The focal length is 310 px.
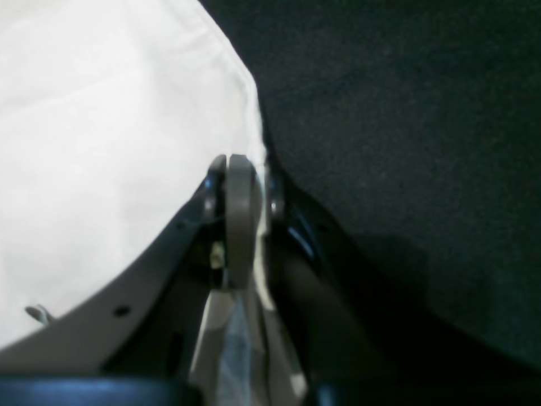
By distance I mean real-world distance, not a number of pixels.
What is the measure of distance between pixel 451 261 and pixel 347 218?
40 mm

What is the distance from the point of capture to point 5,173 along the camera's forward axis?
127 mm

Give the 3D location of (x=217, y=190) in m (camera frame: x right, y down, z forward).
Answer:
(-0.017, -0.004, 0.094)

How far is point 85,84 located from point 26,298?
9.5 centimetres

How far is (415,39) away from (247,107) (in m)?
0.068

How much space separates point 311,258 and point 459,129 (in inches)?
3.24

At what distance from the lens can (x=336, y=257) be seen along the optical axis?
7.2 centimetres

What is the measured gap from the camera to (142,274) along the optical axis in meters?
0.065

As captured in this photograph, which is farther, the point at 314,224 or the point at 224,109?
the point at 224,109

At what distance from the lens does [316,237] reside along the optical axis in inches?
3.09

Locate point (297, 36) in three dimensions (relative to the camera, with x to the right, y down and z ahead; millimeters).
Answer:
(10, -65, 122)

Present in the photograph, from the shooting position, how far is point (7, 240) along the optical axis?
0.126 m

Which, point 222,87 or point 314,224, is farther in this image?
point 222,87

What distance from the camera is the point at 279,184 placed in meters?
0.098

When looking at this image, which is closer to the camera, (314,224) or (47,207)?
(314,224)

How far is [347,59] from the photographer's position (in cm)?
12.1

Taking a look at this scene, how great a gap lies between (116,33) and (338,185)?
0.111 m

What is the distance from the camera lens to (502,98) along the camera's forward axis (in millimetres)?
116

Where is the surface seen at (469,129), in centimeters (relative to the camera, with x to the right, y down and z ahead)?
(7.2, -2.7, 11.7)

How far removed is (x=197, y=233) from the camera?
8.0 cm

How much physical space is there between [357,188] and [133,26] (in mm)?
113
